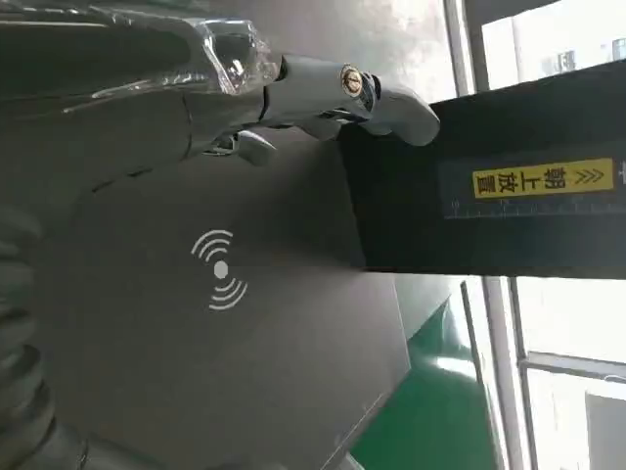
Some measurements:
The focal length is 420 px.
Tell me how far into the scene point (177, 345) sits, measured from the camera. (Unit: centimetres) 24.6
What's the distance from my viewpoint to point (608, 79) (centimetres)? 24.0
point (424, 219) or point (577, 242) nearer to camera point (577, 242)
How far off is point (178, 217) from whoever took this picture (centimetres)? 25.3
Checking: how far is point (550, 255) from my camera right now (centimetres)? 29.1
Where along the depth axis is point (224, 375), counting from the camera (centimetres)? 27.3
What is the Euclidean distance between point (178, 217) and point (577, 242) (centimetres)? 26.2
